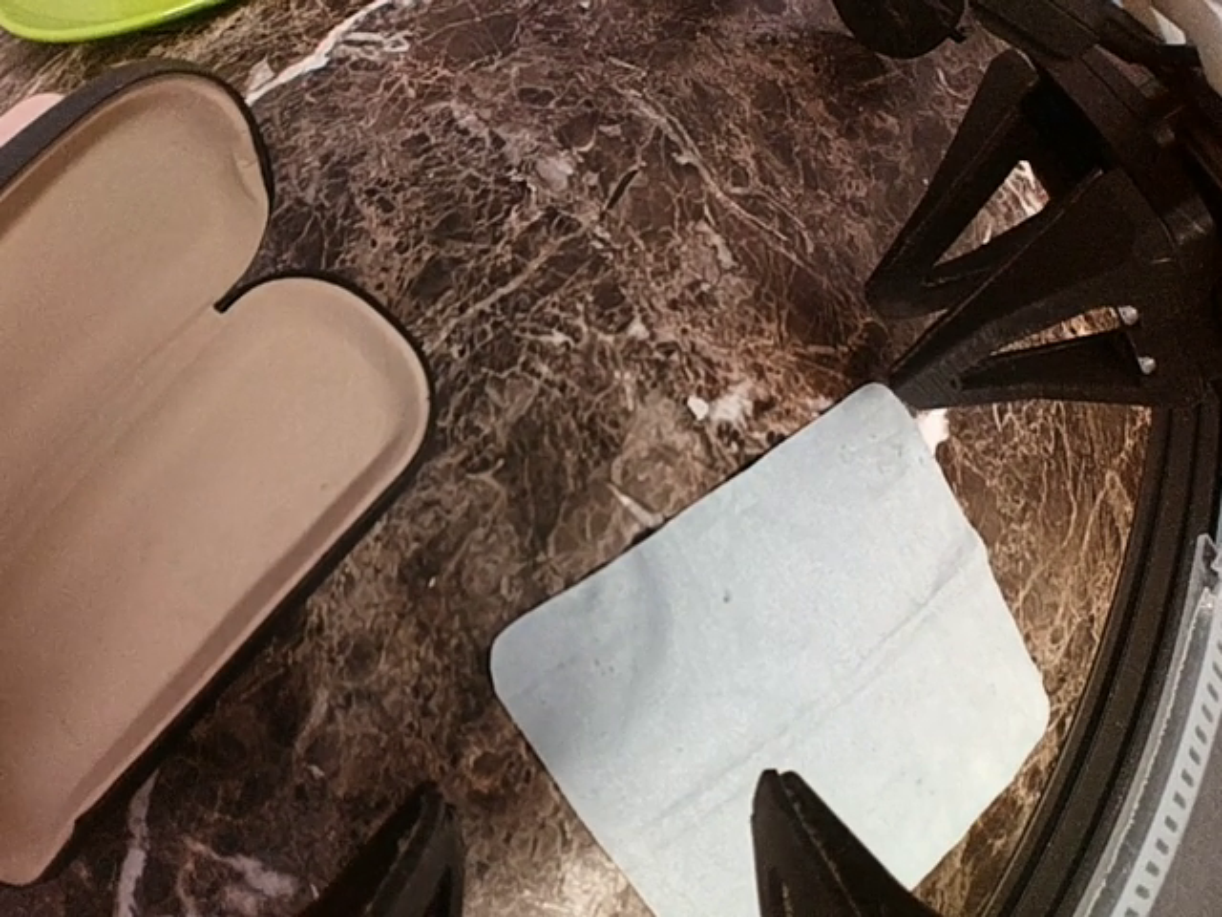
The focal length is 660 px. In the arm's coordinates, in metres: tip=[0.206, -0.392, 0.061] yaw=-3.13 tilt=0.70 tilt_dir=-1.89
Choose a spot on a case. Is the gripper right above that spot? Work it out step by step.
Case: at (205, 434)
Spot straight below the gripper: (554, 751)
Gap right in the image ≈ -0.078 m
Gap up in the image ≈ 0.067 m
Image right, in the arm's axes = (cos(yaw), sin(yaw)) = (cos(-3.13), sin(-3.13)) = (-1.000, -0.012)
Image up, in the arm's axes = (-sin(yaw), cos(yaw)) = (0.012, -1.000)
Move = gap right * image right + gap up * image up = -0.078 * (-1.000, -0.012) + 0.067 * (0.012, -1.000) = (0.079, -0.066) m
Target = tip + move = (0.206, -0.392) + (0.079, -0.066) = (0.285, -0.458) m
Length of the move = sqrt(0.079^2 + (-0.066)^2) = 0.103 m
Lined up (within 0.02 m)? 0.103 >= 0.02, so no
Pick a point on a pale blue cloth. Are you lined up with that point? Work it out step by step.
Pale blue cloth: at (812, 625)
Spot straight below the gripper: (554, 751)
Gap right in the image ≈ 0.067 m
Gap up in the image ≈ 0.026 m
Image right, in the arm's axes = (cos(yaw), sin(yaw)) = (cos(-3.13), sin(-3.13)) = (-1.000, -0.012)
Image up, in the arm's axes = (-sin(yaw), cos(yaw)) = (0.012, -1.000)
Move = gap right * image right + gap up * image up = 0.067 * (-1.000, -0.012) + 0.026 * (0.012, -1.000) = (-0.067, -0.027) m
Target = tip + move = (0.206, -0.392) + (-0.067, -0.027) = (0.139, -0.419) m
Length of the move = sqrt((-0.067)^2 + (-0.027)^2) = 0.072 m
Lined up (within 0.02 m)? 0.072 >= 0.02, so no
